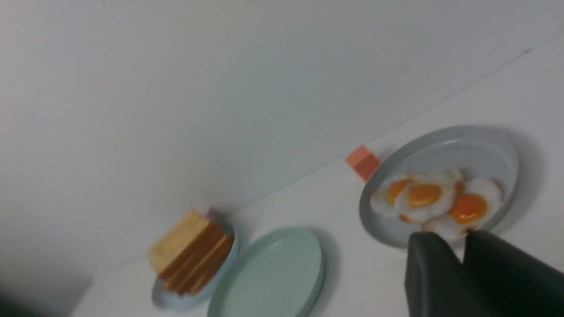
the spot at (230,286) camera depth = 57 cm
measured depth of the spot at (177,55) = 59 cm
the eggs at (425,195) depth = 45 cm
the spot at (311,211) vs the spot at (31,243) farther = the spot at (31,243)
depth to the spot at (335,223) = 54 cm
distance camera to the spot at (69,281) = 102 cm
